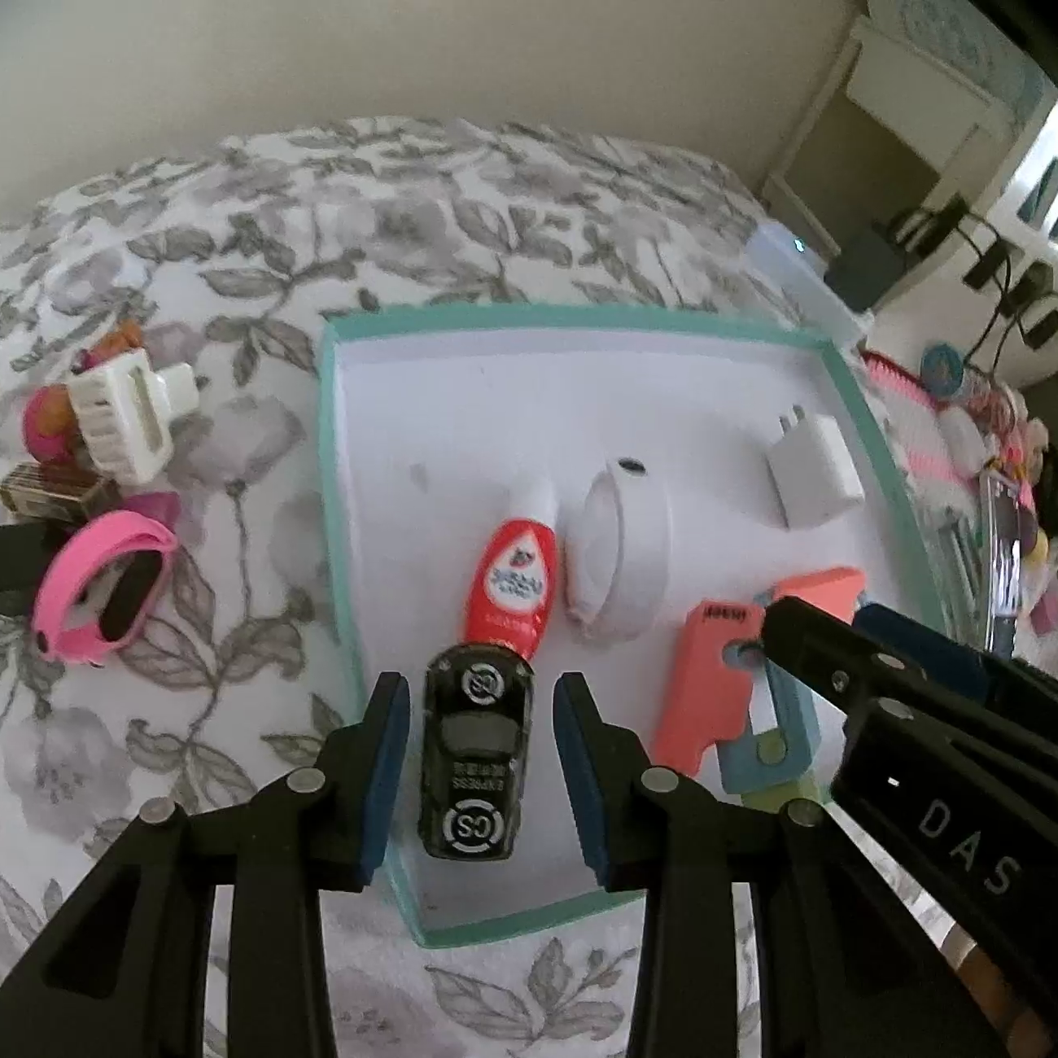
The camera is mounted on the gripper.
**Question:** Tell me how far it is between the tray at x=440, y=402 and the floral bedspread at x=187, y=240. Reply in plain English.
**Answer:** ~20.3 cm

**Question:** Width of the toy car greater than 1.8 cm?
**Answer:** Yes

